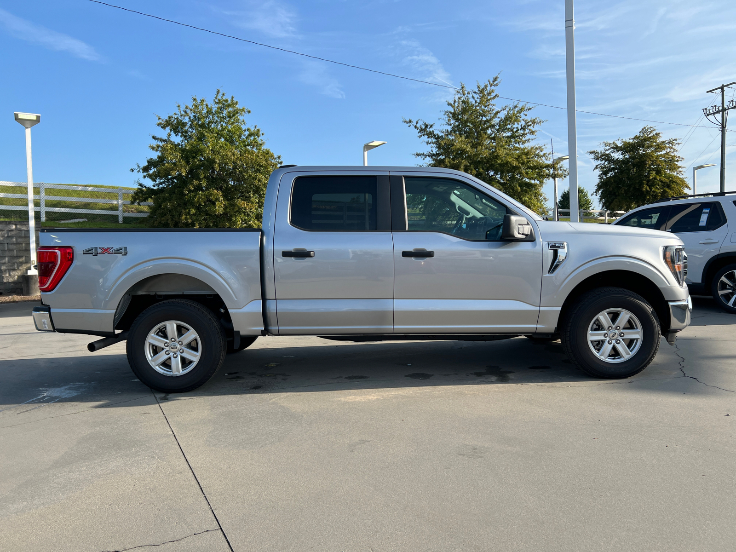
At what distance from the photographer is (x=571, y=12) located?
473 inches

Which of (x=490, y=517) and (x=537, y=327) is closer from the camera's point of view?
(x=490, y=517)

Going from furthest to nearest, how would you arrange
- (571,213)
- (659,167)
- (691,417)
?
(659,167) → (571,213) → (691,417)

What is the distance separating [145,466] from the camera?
323 cm

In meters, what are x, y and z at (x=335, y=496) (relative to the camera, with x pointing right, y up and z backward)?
(-0.17, -1.16, -2.80)

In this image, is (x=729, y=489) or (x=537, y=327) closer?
(x=729, y=489)

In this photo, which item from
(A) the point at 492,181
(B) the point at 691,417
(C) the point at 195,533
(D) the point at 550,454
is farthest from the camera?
(A) the point at 492,181

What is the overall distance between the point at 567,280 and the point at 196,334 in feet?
11.0

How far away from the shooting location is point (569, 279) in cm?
482

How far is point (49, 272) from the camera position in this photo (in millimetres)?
4609

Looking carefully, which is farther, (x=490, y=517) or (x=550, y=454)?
(x=550, y=454)

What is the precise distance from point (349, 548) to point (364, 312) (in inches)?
101

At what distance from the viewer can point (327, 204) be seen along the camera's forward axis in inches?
192

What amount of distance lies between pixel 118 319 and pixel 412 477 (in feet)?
10.3

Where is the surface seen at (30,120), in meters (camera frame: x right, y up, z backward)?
(-8.48, 3.91, -13.33)

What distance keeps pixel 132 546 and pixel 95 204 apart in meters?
23.8

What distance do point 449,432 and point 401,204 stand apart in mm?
2125

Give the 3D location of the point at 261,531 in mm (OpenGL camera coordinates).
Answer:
(-500, -1194, -2480)

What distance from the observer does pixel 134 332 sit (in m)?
4.61

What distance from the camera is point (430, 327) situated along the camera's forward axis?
4.78 metres

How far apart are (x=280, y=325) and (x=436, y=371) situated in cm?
171

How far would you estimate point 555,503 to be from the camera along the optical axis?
106 inches

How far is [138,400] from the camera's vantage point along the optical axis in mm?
4633
